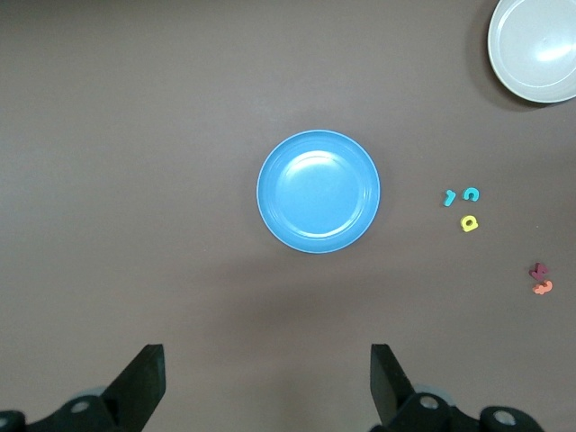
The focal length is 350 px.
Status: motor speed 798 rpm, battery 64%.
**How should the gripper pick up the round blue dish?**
Grip it gently by the rim.

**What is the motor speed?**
The motor speed is 798 rpm.

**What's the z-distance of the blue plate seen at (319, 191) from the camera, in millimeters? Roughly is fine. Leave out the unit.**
575

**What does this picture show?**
A blue plate, part of a white plate and a few small colorful pieces lie on a plain grey-brown surface, with two dark gripper fingers at the bottom.

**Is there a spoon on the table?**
No, there isn't.

